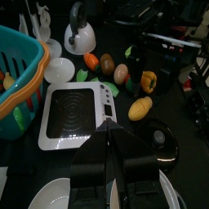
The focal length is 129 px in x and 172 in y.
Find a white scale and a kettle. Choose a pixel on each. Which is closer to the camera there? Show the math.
White scale: at (78, 110), depth ≈ 31.6 cm
Kettle: at (80, 33), depth ≈ 43.5 cm
Depths: 31.6 < 43.5
Closer to the camera: white scale
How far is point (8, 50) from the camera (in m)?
0.320
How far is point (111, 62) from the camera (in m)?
0.405
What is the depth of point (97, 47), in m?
0.500
